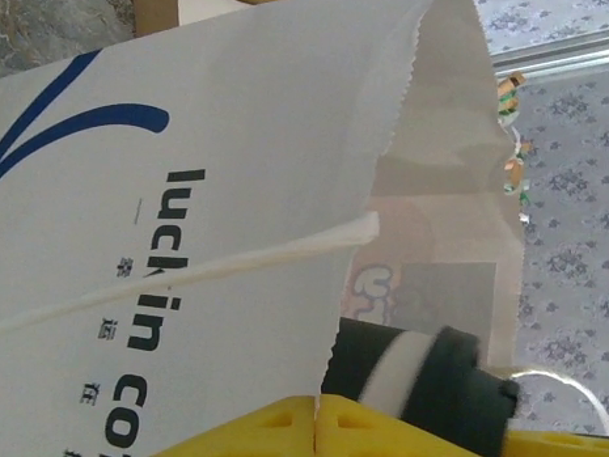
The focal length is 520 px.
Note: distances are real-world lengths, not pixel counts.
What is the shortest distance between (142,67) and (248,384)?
9.9 cm

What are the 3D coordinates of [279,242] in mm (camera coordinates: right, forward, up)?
(-5, 108, -3)

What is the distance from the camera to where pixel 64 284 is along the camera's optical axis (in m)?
0.139

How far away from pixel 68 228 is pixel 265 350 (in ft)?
0.257

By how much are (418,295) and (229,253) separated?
0.432 feet

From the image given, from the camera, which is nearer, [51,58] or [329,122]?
[329,122]

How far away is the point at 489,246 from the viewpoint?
20.7cm

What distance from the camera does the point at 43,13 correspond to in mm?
351

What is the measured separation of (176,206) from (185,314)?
2.9 cm

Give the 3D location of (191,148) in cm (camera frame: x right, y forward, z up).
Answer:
(-2.9, 13.1, 2.0)

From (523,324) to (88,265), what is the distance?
2.201 feet

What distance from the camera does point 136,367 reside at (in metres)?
0.117

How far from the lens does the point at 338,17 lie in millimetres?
120

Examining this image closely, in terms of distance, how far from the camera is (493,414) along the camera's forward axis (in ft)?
0.458

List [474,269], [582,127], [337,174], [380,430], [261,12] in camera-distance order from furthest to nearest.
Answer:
1. [582,127]
2. [474,269]
3. [261,12]
4. [337,174]
5. [380,430]

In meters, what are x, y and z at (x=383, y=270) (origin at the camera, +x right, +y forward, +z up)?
(0.036, 0.236, -0.019)

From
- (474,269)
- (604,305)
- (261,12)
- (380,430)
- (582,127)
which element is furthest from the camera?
(582,127)

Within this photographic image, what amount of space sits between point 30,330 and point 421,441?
0.113 m

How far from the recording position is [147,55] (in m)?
0.151

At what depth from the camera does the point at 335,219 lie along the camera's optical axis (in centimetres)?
10.0

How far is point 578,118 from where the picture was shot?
2.378 ft

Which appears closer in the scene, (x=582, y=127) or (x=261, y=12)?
(x=261, y=12)
